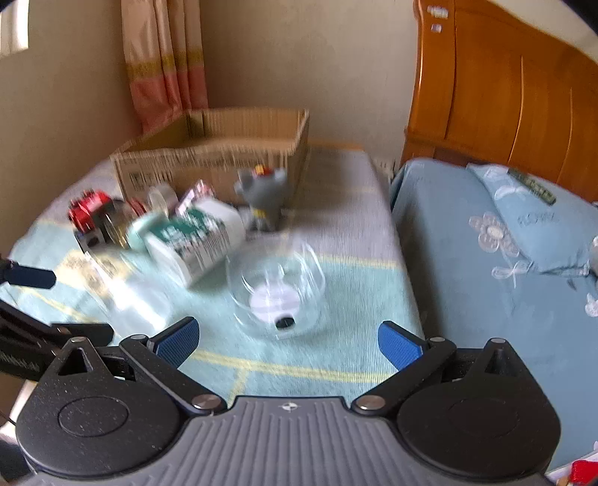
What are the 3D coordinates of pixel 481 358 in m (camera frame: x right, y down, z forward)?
(0.059, 0.032, 0.067)

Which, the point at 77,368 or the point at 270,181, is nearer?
the point at 77,368

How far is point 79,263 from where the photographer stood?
0.880ft

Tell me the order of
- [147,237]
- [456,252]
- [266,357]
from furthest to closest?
[456,252] → [147,237] → [266,357]

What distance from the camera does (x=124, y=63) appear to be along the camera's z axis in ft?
1.99

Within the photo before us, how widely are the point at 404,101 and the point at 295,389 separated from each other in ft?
3.29

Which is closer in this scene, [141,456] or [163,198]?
[141,456]

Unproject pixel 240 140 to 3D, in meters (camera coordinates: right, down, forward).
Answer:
(-0.094, -0.228, 0.511)

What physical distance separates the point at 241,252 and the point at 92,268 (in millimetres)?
179

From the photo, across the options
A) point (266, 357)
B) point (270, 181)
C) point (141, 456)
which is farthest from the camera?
point (270, 181)

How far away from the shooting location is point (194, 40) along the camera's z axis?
645 mm

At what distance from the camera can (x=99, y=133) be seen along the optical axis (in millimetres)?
630

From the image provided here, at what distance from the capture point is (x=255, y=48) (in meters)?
0.81

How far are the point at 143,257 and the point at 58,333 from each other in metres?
0.18

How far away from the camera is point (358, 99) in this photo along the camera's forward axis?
868 millimetres

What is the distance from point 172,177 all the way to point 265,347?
0.24 meters

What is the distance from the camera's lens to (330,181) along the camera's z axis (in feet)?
1.35

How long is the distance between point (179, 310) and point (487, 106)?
3.083 ft

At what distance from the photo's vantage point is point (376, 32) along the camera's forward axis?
2.245ft

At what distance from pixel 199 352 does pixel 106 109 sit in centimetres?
82.3

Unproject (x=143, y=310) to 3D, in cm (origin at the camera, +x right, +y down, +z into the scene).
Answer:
(-13.2, 4.9, 22.8)

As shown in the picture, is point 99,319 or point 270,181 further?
point 270,181

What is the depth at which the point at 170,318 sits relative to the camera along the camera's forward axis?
22.4 centimetres
